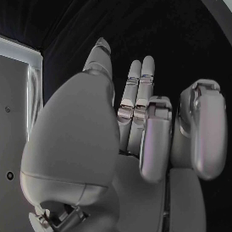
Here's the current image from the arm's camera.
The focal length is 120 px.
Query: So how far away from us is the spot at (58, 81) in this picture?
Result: 101 centimetres.
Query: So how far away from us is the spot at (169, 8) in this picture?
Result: 43 centimetres.
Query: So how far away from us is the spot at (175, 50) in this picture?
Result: 44 centimetres.
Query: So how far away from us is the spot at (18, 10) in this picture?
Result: 74 centimetres.
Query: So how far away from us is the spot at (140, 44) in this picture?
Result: 54 centimetres.
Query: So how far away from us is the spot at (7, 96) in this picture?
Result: 94 centimetres.
